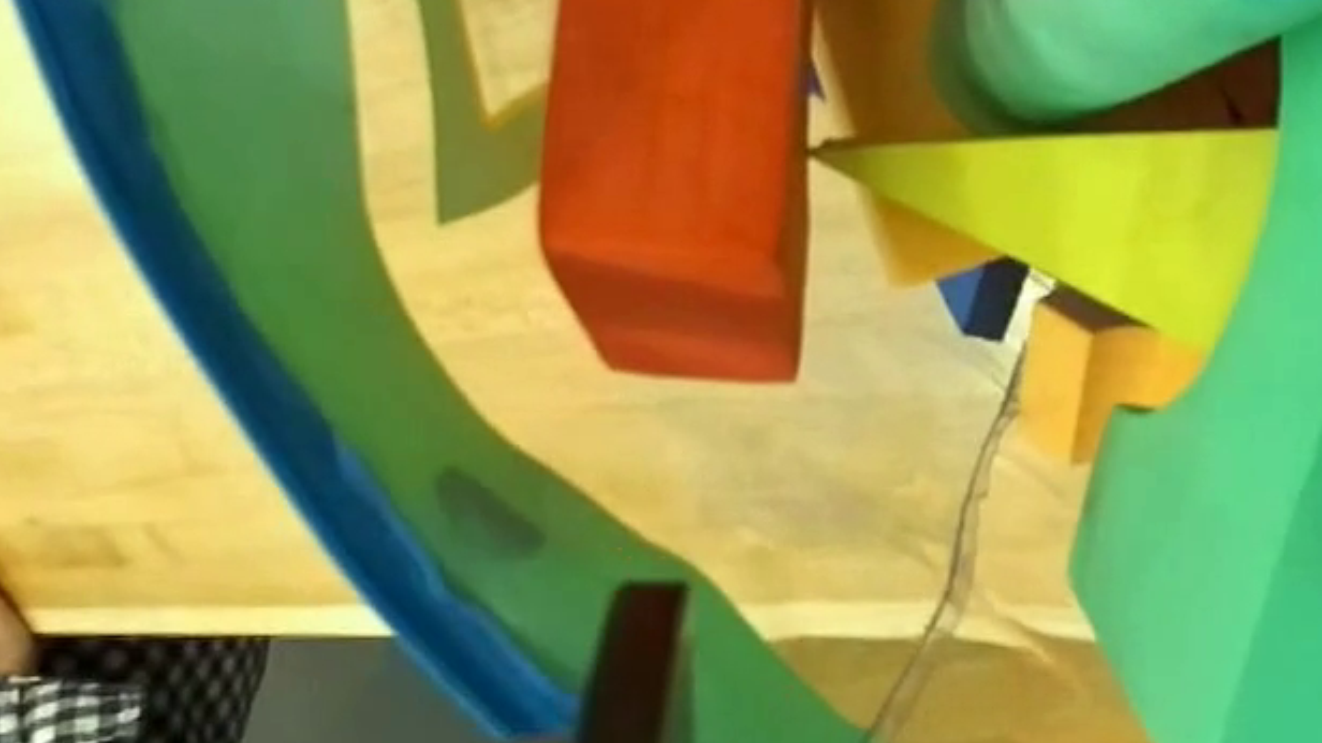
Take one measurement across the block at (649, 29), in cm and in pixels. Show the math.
Real size ≈ 3.7 cm
Edge pixels: (558, 22), (805, 41)
Apparent size = √((805 − 558)² + (41 − 22)²) = 248 px
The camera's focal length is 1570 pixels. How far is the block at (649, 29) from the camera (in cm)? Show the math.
Distance from the camera = focal length × real size ÷ apparent size = 1570 × 3.7 ÷ 248 = 23.4 cm
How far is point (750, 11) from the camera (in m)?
0.235
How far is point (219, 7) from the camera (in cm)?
21.2
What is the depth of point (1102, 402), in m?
0.365
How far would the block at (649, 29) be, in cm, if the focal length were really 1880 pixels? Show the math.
Distance from the camera = focal length × real size ÷ apparent size = 1880 × 3.7 ÷ 248 = 28.0 cm
